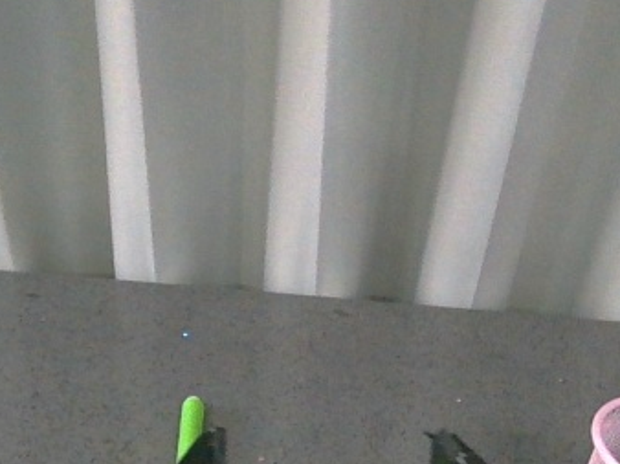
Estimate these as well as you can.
What's the depth of pixel (415, 149) in this frame?
A) 0.649 metres
B) 0.295 metres
C) 0.135 metres
D) 1.424 metres
A
How far from the camera would you say pixel (151, 431) is?
A) 0.291 metres
B) 0.496 metres
C) 0.171 metres
B
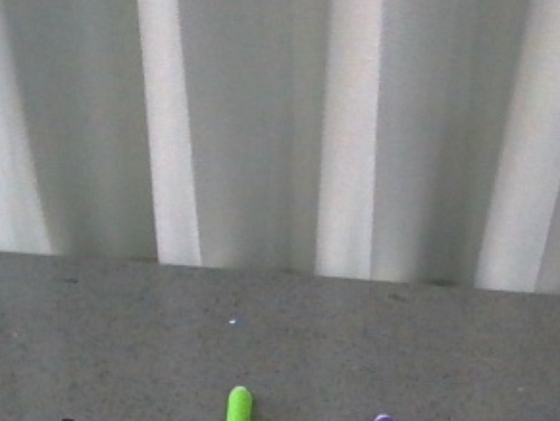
What's the depth of pixel (70, 329) in this frame?
A) 0.306 metres
B) 0.604 metres
B
How far from the camera would you say pixel (485, 247) is?
A) 0.674 metres
B) 0.391 metres
A
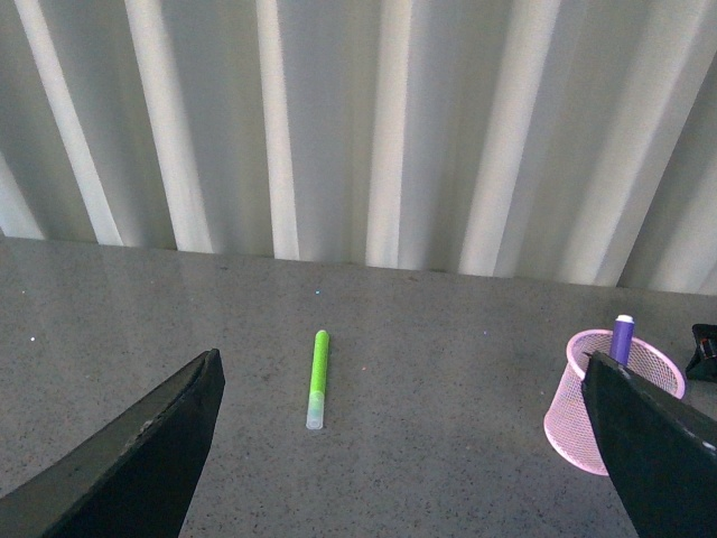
What's the depth of pixel (420, 321) in this frame?
A) 0.152 metres
B) 0.578 metres
C) 0.370 metres
D) 0.237 metres
B
How far from the camera would you say pixel (512, 345) is?
A) 0.793 metres
B) 0.543 metres
B
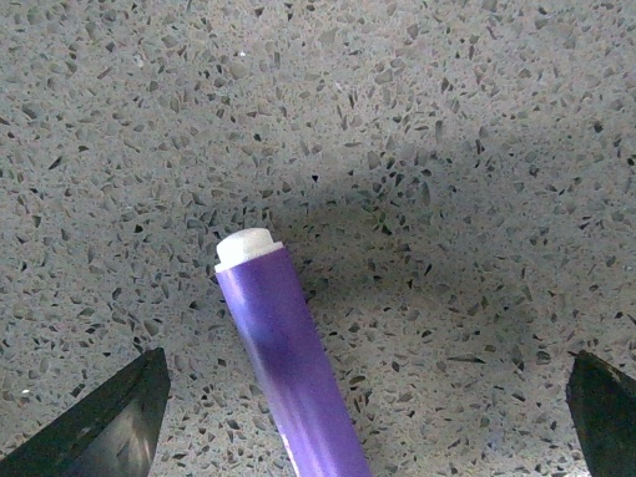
What's the depth of pixel (587, 285) in this frame?
A) 0.109 metres
B) 0.474 metres
C) 0.227 metres
A
How far from the camera would you say pixel (256, 193) is?
A) 0.032 metres
B) 0.110 metres
C) 0.059 metres
B
